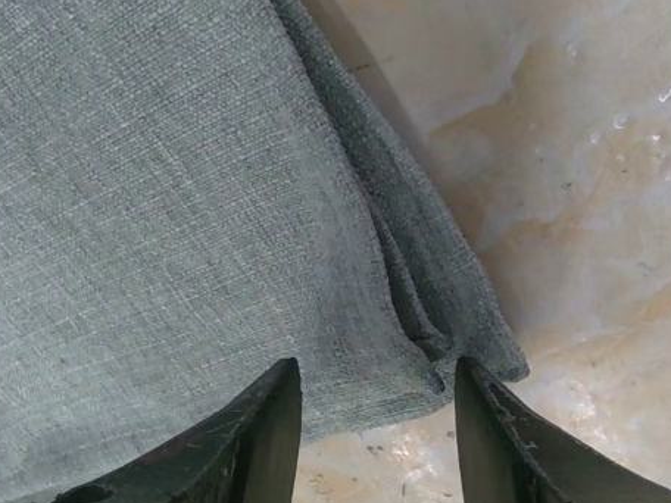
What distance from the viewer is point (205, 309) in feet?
0.54

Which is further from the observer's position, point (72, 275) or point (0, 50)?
point (72, 275)

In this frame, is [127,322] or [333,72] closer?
[333,72]

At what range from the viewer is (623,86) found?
115 millimetres

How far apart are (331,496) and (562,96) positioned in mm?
140

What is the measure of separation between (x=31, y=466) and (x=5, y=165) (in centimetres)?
11.2

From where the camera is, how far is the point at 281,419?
4.41 inches

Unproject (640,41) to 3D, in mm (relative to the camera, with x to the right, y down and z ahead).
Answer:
(54, -37, 110)

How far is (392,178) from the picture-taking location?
133mm

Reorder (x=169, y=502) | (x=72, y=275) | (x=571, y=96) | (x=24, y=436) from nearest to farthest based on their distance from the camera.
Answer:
(x=169, y=502), (x=571, y=96), (x=72, y=275), (x=24, y=436)

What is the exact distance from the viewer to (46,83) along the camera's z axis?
0.480 ft

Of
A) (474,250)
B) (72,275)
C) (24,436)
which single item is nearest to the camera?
(474,250)

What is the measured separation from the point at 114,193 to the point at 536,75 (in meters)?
0.10

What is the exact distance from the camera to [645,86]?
113mm

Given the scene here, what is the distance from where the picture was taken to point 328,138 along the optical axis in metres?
0.13

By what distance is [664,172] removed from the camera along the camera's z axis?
0.12 metres

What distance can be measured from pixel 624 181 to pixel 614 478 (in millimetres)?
68

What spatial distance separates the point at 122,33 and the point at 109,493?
0.320 feet

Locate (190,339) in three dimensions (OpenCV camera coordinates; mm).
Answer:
(-38, 23, 170)

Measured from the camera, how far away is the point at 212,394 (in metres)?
0.18

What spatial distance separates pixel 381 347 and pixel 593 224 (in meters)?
0.06

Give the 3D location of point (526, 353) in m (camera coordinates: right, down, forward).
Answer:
(0.046, 0.025, 0.150)

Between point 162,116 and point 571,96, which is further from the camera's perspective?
point 162,116
